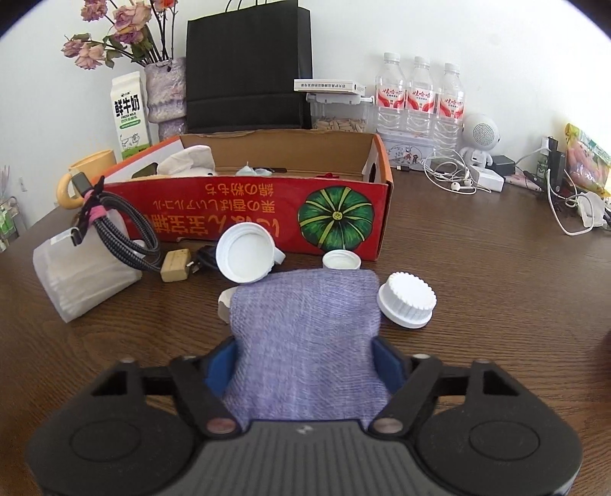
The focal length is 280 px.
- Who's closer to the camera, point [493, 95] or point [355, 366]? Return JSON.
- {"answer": "point [355, 366]"}
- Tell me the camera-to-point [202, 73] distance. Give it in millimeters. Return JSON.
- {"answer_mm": 447}
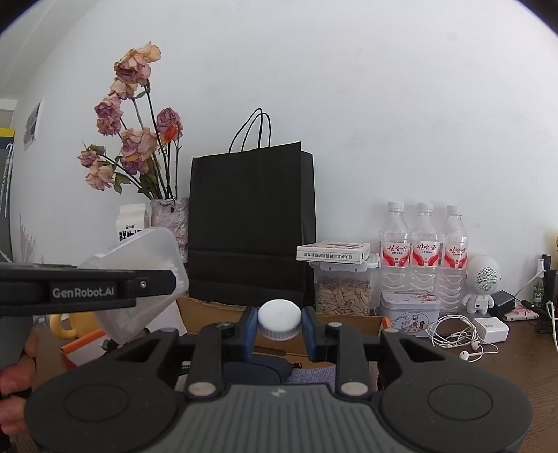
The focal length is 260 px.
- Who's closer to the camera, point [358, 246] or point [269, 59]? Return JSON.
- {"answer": "point [358, 246]"}
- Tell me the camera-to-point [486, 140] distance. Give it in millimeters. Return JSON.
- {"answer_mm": 395}
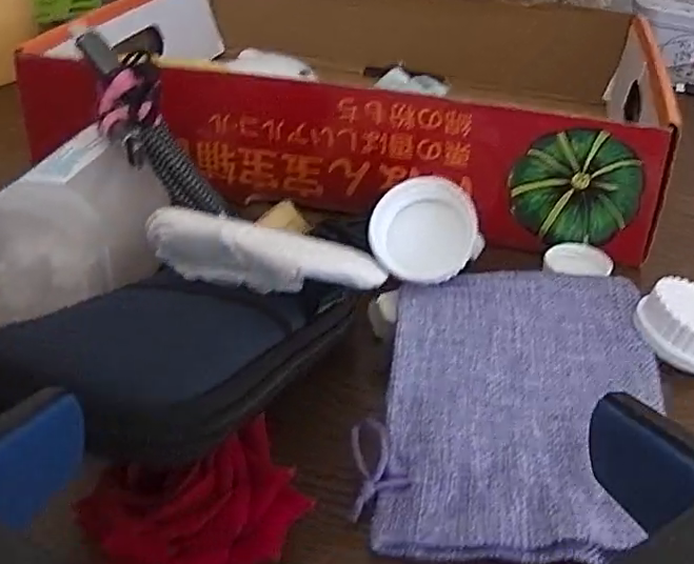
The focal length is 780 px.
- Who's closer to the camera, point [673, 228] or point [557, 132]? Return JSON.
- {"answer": "point [557, 132]"}
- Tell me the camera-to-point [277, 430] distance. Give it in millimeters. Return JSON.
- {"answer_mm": 258}
